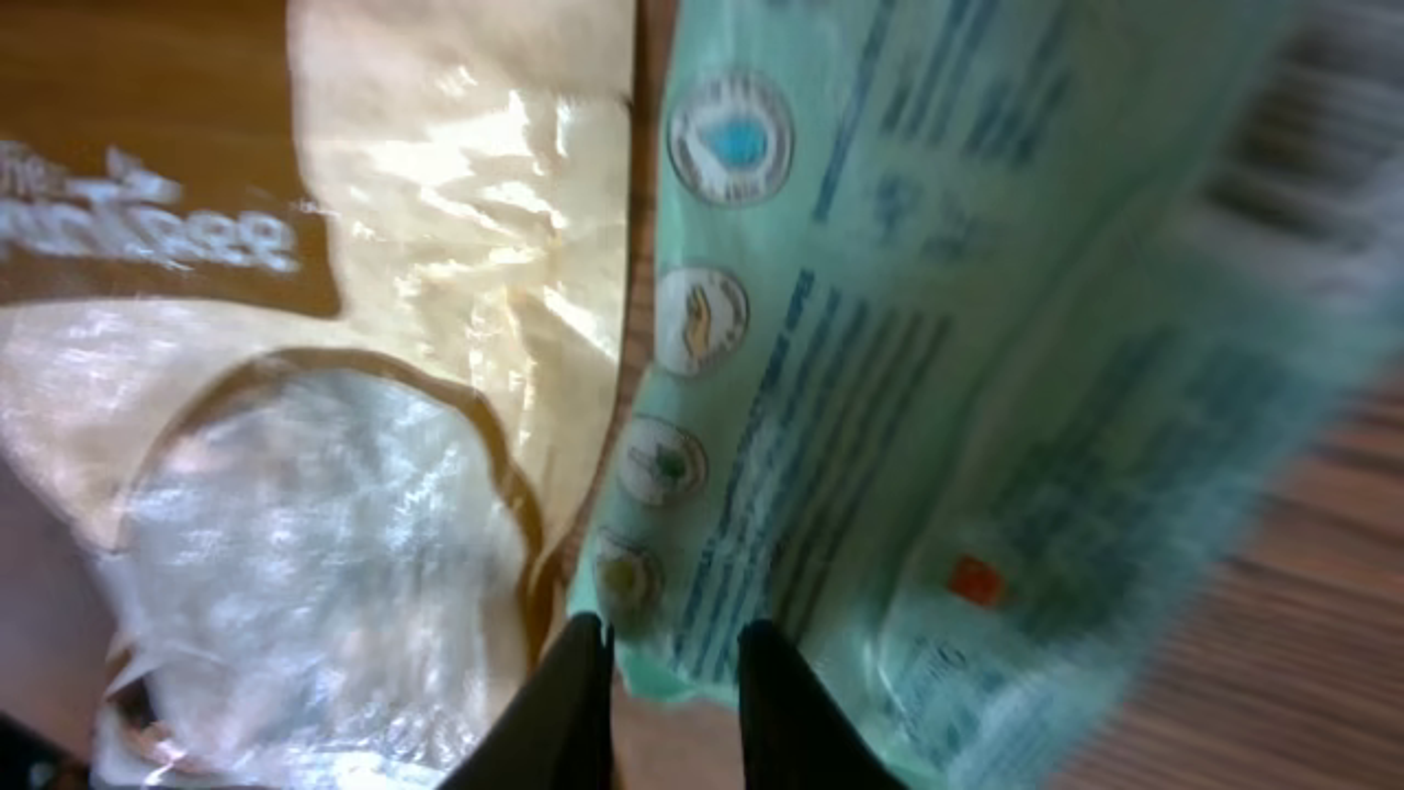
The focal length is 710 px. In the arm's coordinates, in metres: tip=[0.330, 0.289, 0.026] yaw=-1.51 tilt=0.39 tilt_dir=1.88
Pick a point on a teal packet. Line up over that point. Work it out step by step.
Teal packet: at (1001, 365)
Going straight down, the gripper lands at: (710, 620)
Offset right in the image ≈ 0.030 m
Offset up in the image ≈ 0.043 m
Image right, in the arm's axes = (cos(yaw), sin(yaw)) = (cos(-1.51), sin(-1.51)) = (0.061, -0.998)
Image up, in the arm's axes = (-sin(yaw), cos(yaw)) = (0.998, 0.061)
Move = offset right * image right + offset up * image up = 0.030 * (0.061, -0.998) + 0.043 * (0.998, 0.061) = (0.045, -0.027) m
New position = tip + move = (0.330, 0.289) + (0.045, -0.027) = (0.375, 0.262) m
Length of the move = sqrt(0.045^2 + (-0.027)^2) = 0.052 m
Lined up before the move (within 0.02 m)? 0.052 >= 0.02, so no
